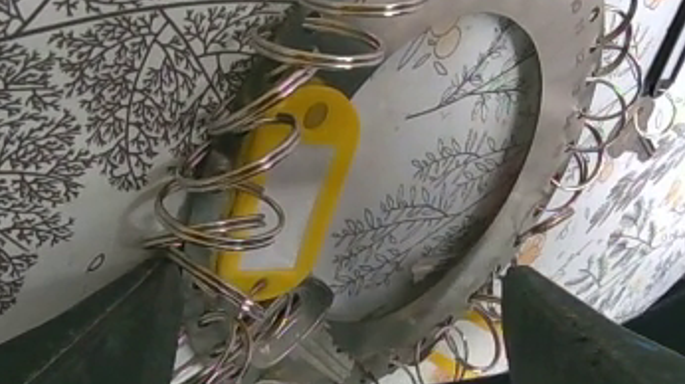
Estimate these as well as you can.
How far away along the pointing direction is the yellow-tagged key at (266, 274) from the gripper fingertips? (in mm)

6 millimetres

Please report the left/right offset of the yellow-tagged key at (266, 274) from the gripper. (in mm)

Left: 15 millimetres

